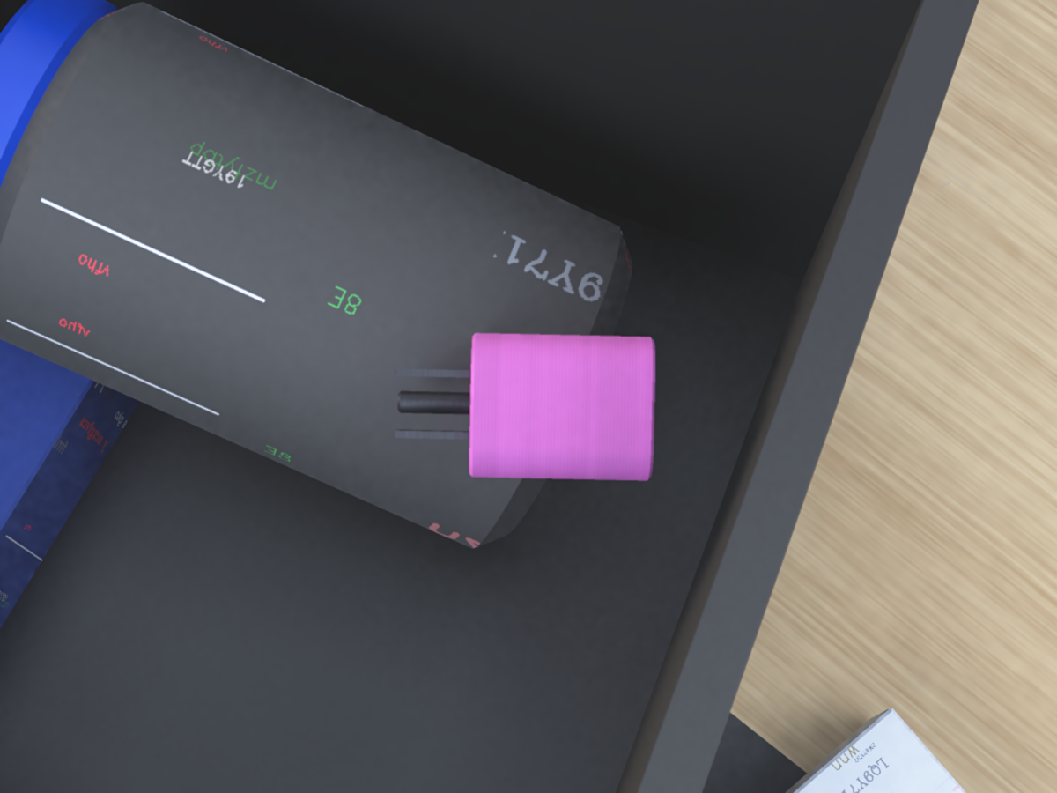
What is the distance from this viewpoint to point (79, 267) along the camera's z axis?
35.4 cm

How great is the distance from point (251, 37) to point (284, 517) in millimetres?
135

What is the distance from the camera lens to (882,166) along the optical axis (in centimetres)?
29.6

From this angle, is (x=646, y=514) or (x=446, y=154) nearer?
(x=446, y=154)

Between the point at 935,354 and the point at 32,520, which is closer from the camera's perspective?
the point at 32,520

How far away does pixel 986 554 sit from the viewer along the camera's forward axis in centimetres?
44.8

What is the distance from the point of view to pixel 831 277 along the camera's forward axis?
290mm

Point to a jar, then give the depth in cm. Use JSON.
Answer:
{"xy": [273, 255], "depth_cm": 35.4}

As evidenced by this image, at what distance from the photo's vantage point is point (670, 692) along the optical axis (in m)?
0.284

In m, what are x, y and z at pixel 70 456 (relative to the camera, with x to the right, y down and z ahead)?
(-0.121, 0.016, 0.430)

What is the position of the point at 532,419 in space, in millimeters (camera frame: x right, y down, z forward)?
(1, 5, 326)

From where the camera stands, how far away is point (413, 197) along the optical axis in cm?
36.5

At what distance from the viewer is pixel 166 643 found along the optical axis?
1.440ft

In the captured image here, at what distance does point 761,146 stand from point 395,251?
10.2cm

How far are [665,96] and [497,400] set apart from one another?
0.111 meters

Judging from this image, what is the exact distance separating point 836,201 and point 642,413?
4.51 inches

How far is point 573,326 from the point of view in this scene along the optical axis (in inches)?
14.31
